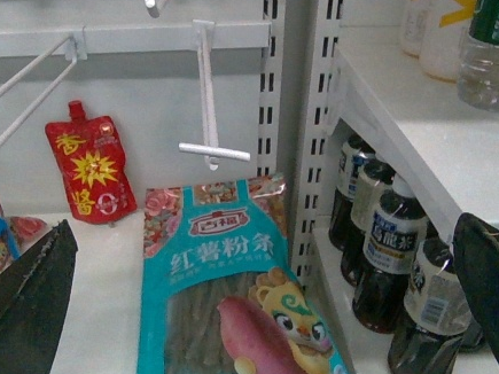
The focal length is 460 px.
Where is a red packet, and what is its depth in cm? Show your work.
Location: (86, 146)
Endpoints: (61, 171), (123, 151)
Size in the image = √((123 - 61)² + (171 - 151)²) = 65 px
Real size ≈ 8.7 cm
Distance from the camera = focal length · real size / size in the image = 460 · 8.7 / 65 = 61.6 cm
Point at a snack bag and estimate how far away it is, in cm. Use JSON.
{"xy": [234, 333], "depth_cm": 43.1}
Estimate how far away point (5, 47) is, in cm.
51.2
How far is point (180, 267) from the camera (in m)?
0.53
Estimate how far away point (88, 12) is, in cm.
51.5
